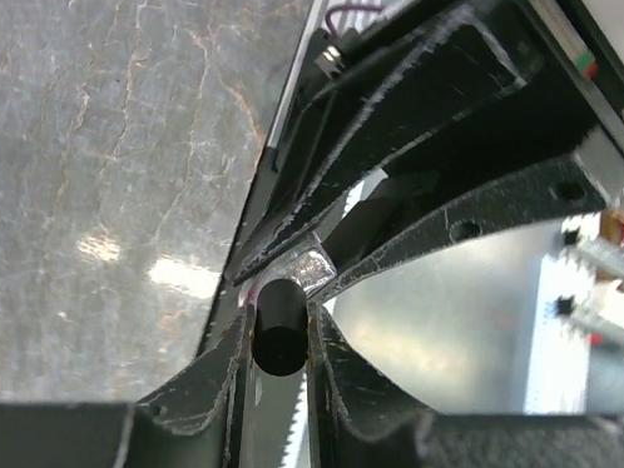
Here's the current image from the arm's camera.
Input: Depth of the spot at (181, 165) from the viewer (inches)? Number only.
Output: 19.3
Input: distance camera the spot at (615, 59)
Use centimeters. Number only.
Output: 12.4
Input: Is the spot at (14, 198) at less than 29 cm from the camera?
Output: Nope
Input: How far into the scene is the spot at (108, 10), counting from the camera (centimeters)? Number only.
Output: 47.9
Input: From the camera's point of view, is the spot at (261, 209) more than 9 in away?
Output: Yep
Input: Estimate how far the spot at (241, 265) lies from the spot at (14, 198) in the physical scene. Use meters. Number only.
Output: 0.326
